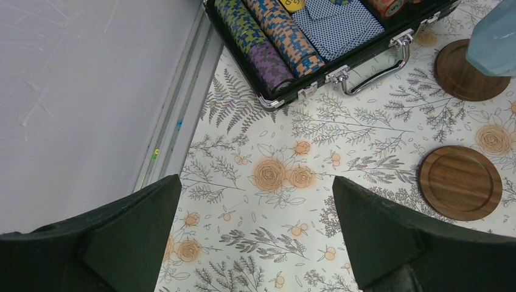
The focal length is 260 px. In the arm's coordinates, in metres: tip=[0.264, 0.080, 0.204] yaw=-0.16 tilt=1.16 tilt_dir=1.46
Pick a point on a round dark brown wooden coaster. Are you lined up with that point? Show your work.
Round dark brown wooden coaster: at (459, 180)
Where the gripper would land if lowered straight down: (276, 206)
Offset right in the picture ≈ 0.219 m
Offset up in the picture ≈ 0.026 m
Picture right, in the arm's axes = (cos(yaw), sin(yaw)) = (cos(-0.16), sin(-0.16)) = (0.987, -0.159)
Picture up, in the arm's axes = (-sin(yaw), cos(yaw)) = (0.159, 0.987)
Move = offset right × picture right + offset up × picture up = 0.219 × (0.987, -0.159) + 0.026 × (0.159, 0.987) = (0.220, -0.009) m
Target = tip + move = (0.264, 0.080) + (0.220, -0.009) = (0.484, 0.071) m
Length of the move = √(0.220² + (-0.009)²) = 0.220 m
Lined up (within 0.02 m)? 0.220 ≥ 0.02, so no
